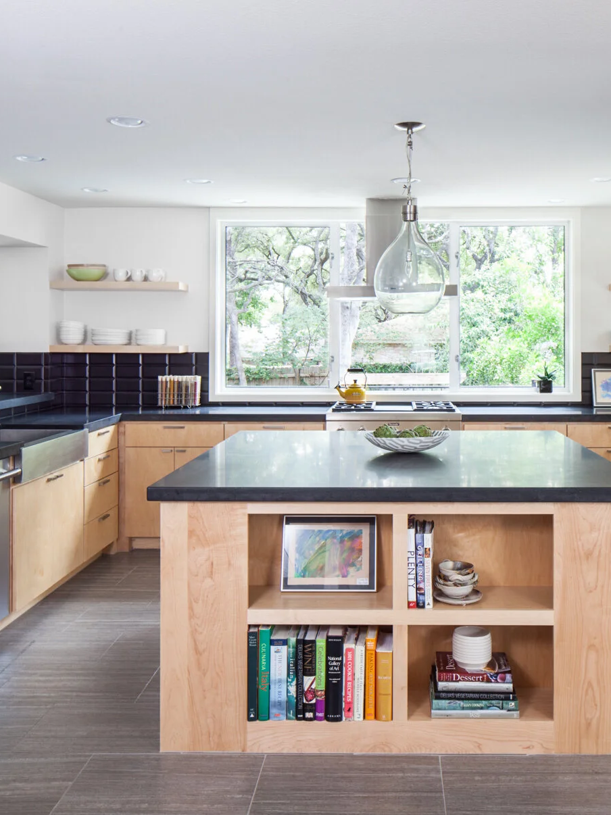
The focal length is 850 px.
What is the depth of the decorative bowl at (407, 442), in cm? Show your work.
Opposite edges: (365, 437), (449, 435)
Physical span ≈ 33.2 cm
Apparent span = √((449 - 365)² + (437 - 435)²) = 84 px
Depth = focal length × physical span / apparent span = 850 × 33.2 / 84 = 336.0 cm
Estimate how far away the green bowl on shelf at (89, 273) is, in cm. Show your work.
Opposite edges: (66, 272), (108, 272)
Physical span ≈ 29.8 cm
Apparent span = 108 - 66 = 42 px
Depth = focal length × physical span / apparent span = 850 × 29.8 / 42 = 603.1 cm
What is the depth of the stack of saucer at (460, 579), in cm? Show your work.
Opposite edges: (434, 582), (477, 582)
Physical span ≈ 14.4 cm
Apparent span = 477 - 434 = 43 px
Depth = focal length × physical span / apparent span = 850 × 14.4 / 43 = 284.7 cm
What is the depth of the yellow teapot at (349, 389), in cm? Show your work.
Opposite edges: (351, 367), (351, 404)
Physical span ≈ 26.3 cm
Apparent span = 404 - 367 = 37 px
Depth = focal length × physical span / apparent span = 850 × 26.3 / 37 = 604.2 cm
